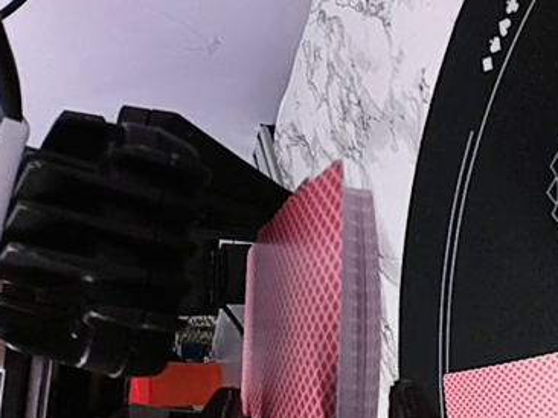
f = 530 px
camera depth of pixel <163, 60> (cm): 60.1
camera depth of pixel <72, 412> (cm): 13.2
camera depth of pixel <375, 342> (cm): 11.8
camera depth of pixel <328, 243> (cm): 11.0
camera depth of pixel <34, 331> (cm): 6.3
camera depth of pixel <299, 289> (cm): 12.8
